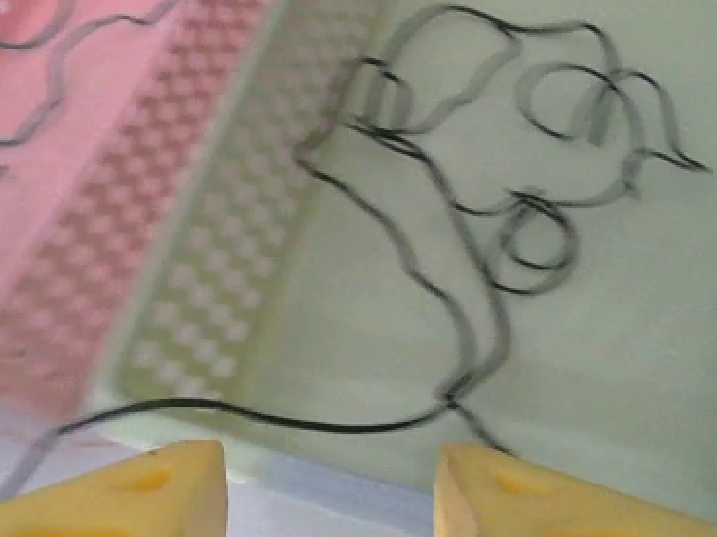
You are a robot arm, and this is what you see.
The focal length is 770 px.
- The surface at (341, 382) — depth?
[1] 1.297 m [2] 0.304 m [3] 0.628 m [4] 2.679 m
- 2
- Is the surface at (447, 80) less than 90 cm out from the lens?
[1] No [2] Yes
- 2
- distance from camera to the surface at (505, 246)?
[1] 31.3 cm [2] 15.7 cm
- 1
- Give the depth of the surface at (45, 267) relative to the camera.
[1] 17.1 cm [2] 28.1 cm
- 2
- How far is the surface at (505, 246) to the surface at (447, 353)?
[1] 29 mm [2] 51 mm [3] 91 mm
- 2
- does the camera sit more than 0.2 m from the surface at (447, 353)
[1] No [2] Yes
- 2
